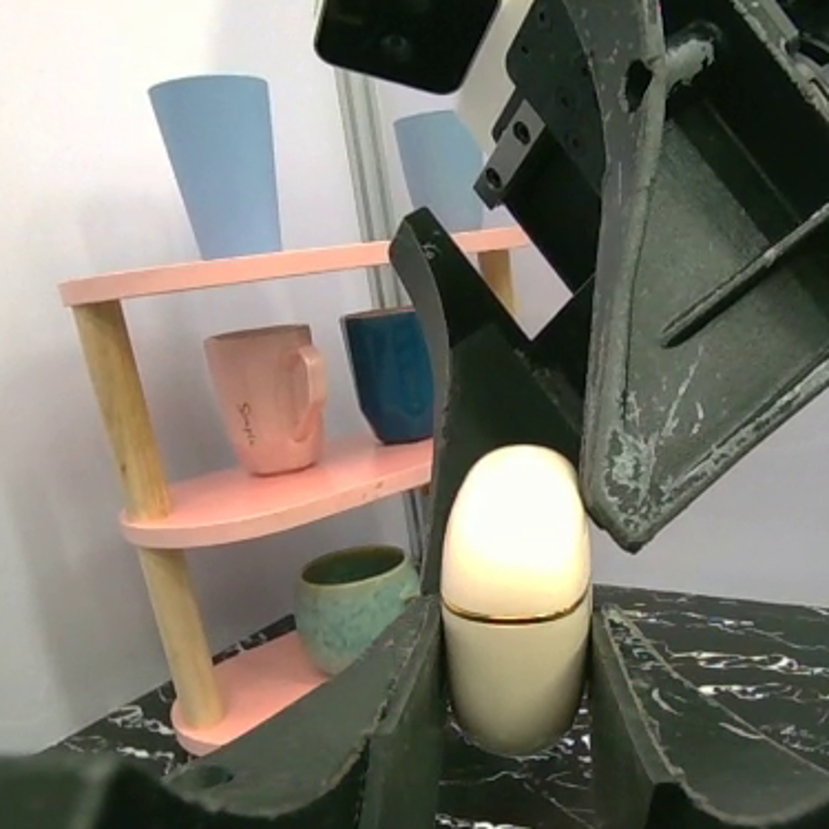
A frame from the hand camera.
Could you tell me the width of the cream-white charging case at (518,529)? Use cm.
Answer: ~2.2 cm
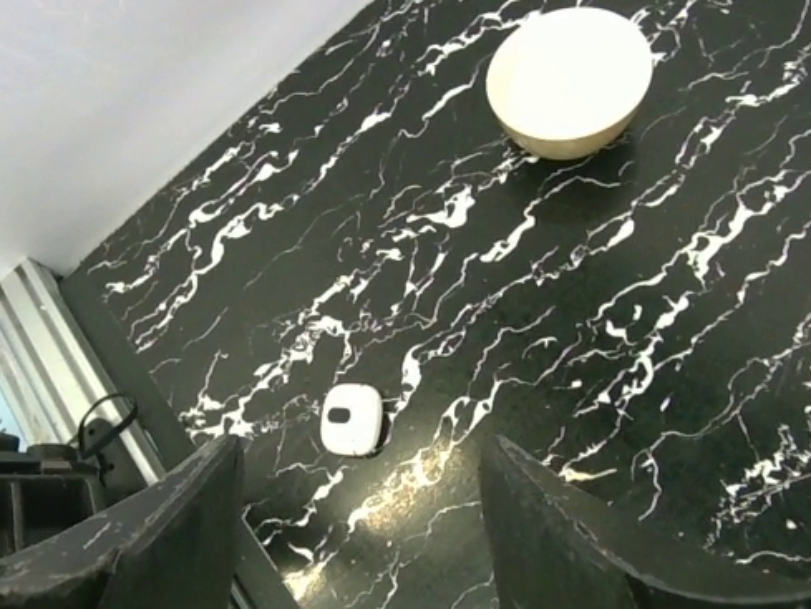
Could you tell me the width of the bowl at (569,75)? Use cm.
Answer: ~11.9 cm
